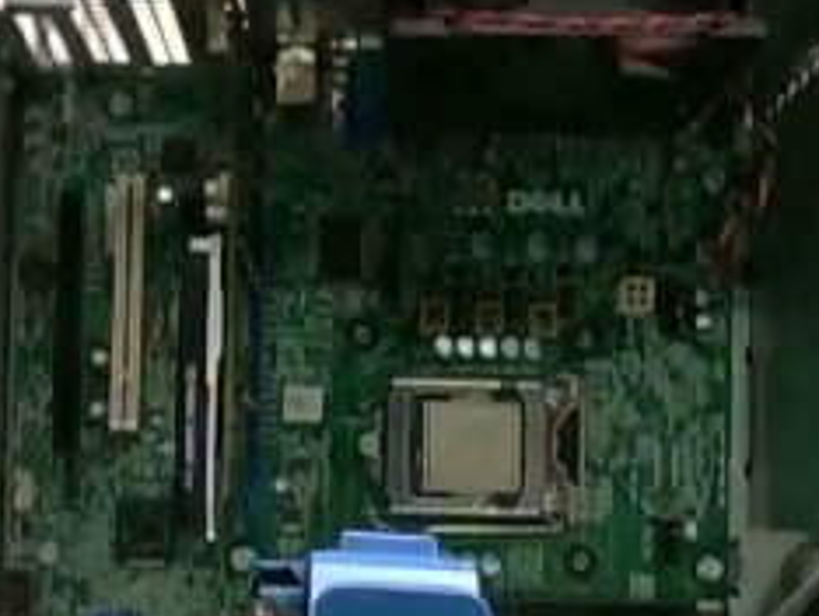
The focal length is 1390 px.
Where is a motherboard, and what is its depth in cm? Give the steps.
Position in the image: (302, 327)
Edge pixels: (11, 415), (728, 440)
Size in the image = sqrt((728 - 11)**2 + (440 - 415)**2) = 717 px
Actual size ~ 24.2 cm
Distance = focal length * actual size / size in the image = 1390 * 24.2 / 717 = 46.9 cm
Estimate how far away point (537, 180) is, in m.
0.47
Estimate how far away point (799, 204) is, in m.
0.42
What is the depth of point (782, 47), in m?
0.42
